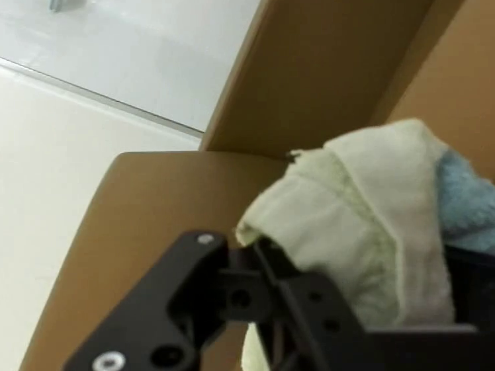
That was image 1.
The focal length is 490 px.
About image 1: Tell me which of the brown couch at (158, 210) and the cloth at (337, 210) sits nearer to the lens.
The cloth.
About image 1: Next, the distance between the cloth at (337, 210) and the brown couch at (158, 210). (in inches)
22.8 inches.
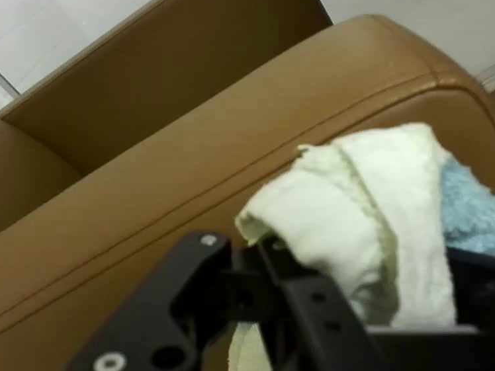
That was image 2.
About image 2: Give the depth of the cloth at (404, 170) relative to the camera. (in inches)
5.0 inches.
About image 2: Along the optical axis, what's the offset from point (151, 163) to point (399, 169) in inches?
-4.4 inches.
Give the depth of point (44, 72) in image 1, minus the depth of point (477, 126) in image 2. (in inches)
45.2 inches.
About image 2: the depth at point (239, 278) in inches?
4.9 inches.
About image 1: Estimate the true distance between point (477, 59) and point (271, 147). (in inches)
27.0 inches.
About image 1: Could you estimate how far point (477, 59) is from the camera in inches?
7.8 inches.
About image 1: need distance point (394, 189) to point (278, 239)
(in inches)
1.3 inches.
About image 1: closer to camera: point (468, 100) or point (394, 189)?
Point (394, 189).
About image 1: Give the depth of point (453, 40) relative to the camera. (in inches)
8.6 inches.
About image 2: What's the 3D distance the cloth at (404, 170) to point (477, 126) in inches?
2.8 inches.
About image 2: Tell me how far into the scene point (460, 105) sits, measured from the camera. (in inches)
6.9 inches.
